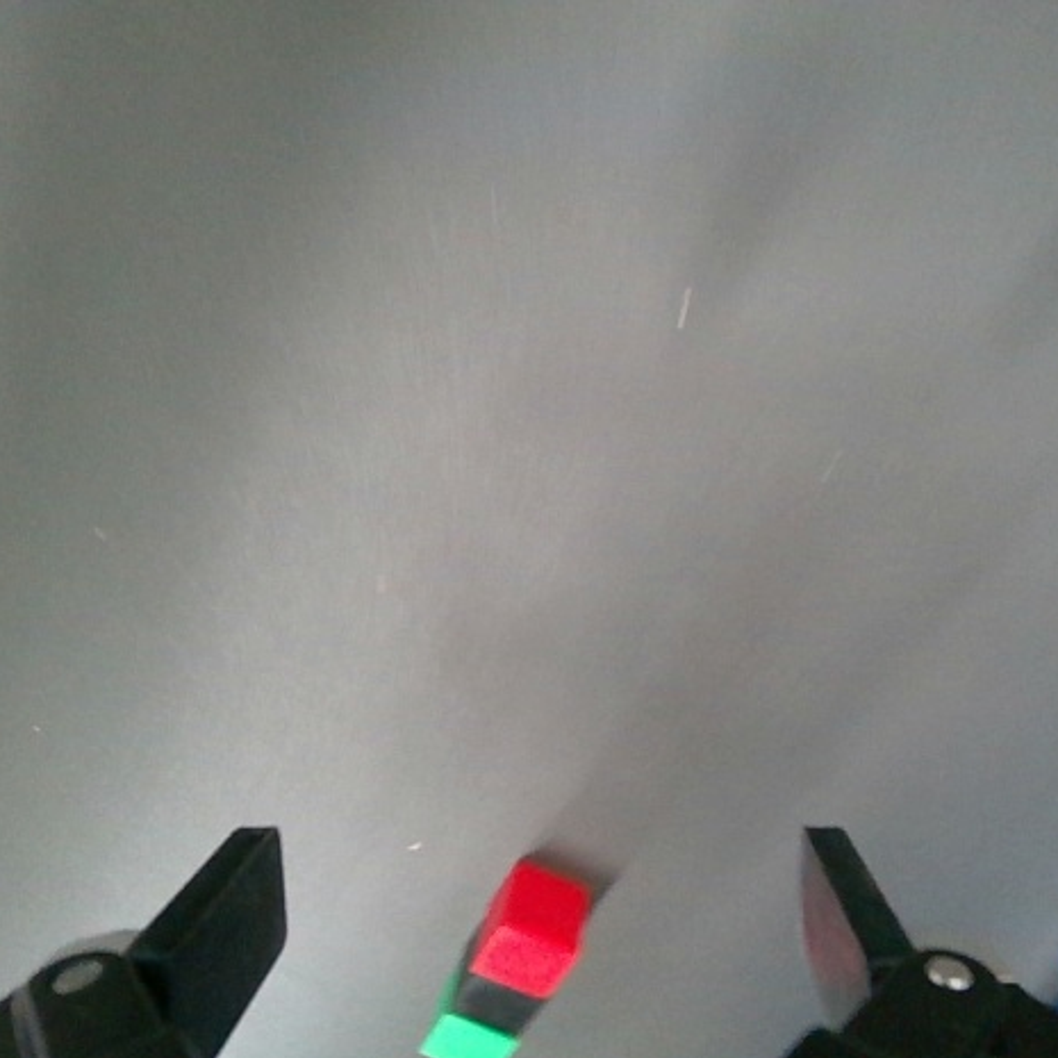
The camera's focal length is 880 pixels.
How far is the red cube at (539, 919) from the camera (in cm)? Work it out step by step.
Real size ~ 4.8 cm
Endpoints: (510, 986), (559, 874)
Size in pixels = sqrt((559 - 510)**2 + (986 - 874)**2) = 122 px
Depth = focal length * real size / size in pixels = 880 * 4.8 / 122 = 34.6 cm
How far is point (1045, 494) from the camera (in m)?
0.276
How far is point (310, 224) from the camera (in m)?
0.260
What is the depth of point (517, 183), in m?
0.249
